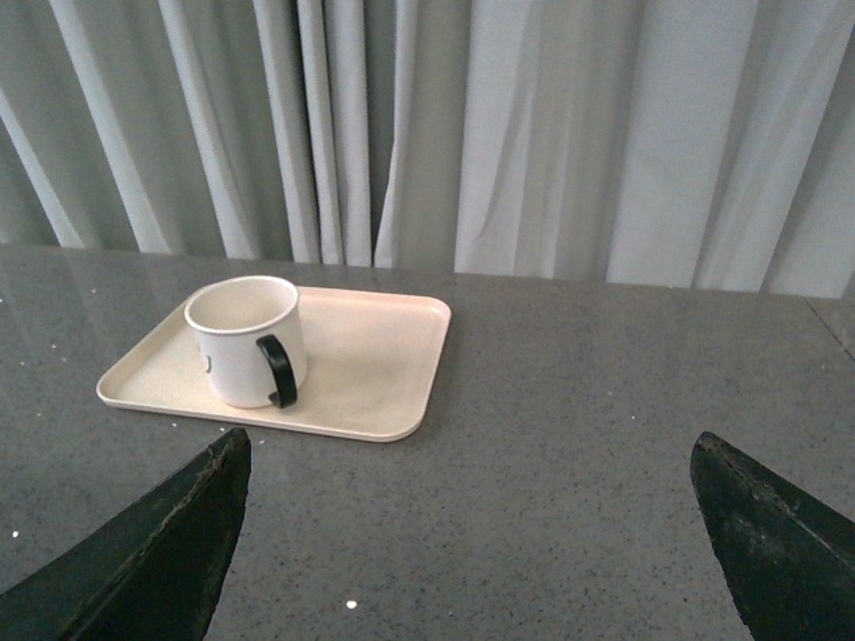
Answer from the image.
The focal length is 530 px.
(1) How far off is the mug at pixel (x=271, y=346) from the hand's fingertips? Reply in plain English.
Solution: It measures 34.1 centimetres.
